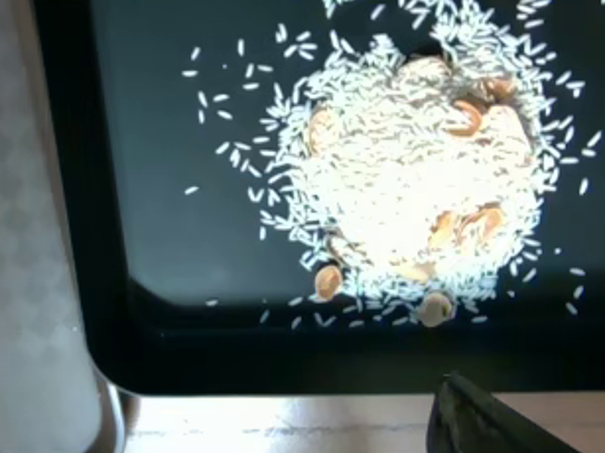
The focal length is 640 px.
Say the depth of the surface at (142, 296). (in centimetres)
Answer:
The camera is 28.8 centimetres from the surface at (142, 296).
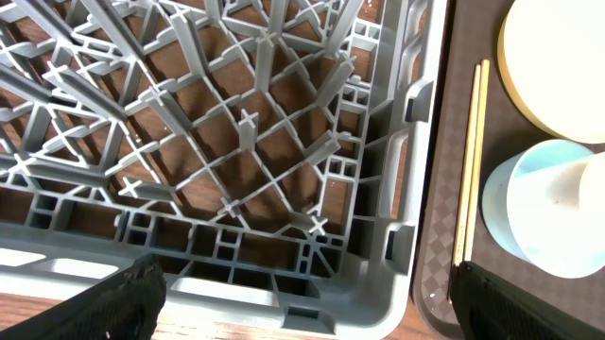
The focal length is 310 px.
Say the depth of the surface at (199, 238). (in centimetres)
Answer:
The camera is 25.0 centimetres from the surface at (199, 238).
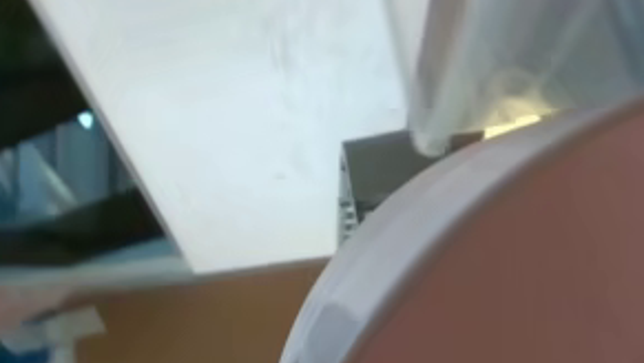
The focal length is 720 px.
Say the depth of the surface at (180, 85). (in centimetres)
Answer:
The camera is 77.0 centimetres from the surface at (180, 85).
